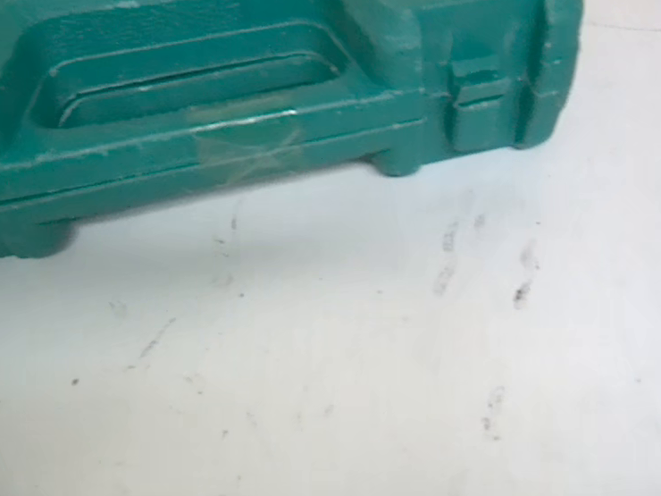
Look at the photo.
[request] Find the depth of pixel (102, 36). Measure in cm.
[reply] 19.5 cm.
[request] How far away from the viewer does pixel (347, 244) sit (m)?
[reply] 0.195 m.
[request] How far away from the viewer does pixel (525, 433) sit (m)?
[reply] 0.150 m.
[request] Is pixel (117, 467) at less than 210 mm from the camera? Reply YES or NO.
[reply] YES.
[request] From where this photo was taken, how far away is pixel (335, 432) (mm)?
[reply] 156 mm.
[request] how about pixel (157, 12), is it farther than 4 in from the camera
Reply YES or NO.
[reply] YES.
